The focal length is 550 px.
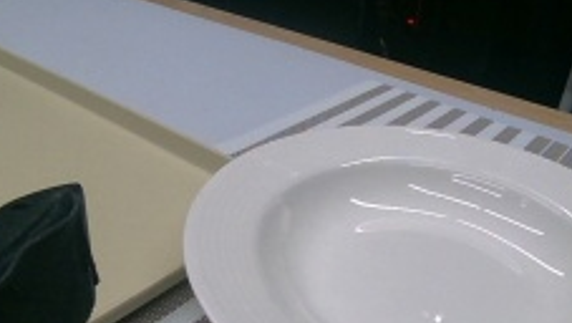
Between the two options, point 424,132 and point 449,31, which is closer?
point 424,132

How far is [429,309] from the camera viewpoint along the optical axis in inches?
9.14

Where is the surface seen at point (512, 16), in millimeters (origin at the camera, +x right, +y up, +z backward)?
(711, 454, -1705)

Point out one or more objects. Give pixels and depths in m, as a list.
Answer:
- plate [417, 271]: 0.253 m

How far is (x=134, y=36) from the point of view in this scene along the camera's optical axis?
56.2 centimetres

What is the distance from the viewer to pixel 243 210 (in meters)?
0.246

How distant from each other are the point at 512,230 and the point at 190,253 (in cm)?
16.3

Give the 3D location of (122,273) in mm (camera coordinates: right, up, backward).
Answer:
(-73, -50, -244)

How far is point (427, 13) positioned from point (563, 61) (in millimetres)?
492

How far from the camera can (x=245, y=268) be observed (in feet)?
0.700

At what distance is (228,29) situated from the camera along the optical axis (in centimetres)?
60.7

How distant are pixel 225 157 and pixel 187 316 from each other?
0.368 ft

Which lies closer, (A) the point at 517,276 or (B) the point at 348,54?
(A) the point at 517,276

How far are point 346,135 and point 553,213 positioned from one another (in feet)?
0.377

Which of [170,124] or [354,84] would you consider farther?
[354,84]

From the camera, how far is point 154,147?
0.347 meters

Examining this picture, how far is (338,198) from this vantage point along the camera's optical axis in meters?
0.286

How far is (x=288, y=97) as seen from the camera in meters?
0.447
